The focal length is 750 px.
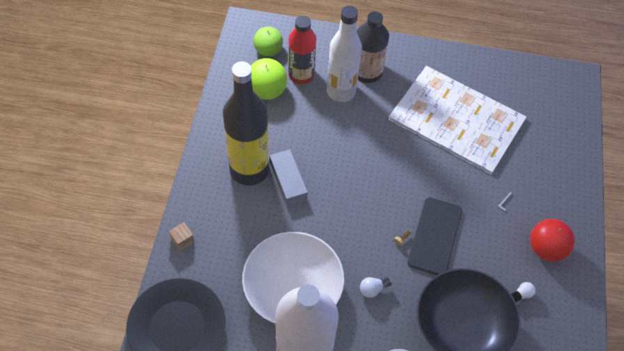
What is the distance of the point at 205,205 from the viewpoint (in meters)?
1.392

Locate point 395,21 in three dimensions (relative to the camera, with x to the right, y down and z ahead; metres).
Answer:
(0.306, -0.564, 2.759)

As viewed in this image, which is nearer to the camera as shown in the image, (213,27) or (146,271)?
(146,271)

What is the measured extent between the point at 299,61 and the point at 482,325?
1.992ft

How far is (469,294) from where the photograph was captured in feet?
4.288

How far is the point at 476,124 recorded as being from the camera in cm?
149.1

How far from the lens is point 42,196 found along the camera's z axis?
2.346 metres

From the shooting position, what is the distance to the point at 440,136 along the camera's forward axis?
147.4 cm

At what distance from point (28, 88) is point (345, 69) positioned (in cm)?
152.8

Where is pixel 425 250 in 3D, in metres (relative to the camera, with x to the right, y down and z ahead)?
(0.205, 0.135, 1.350)

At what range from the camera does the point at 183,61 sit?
263.4 centimetres

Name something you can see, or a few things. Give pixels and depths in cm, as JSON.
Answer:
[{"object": "bowl", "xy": [290, 270], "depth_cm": 132.7}, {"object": "bottle", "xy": [301, 51], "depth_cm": 145.3}, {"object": "block", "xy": [182, 236], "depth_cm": 132.4}]

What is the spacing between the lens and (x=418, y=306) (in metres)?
1.254

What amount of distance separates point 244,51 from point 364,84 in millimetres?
264

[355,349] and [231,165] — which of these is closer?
[355,349]

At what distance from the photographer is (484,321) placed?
1.290 meters

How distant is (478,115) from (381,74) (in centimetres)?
21.4

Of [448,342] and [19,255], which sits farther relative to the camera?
[19,255]
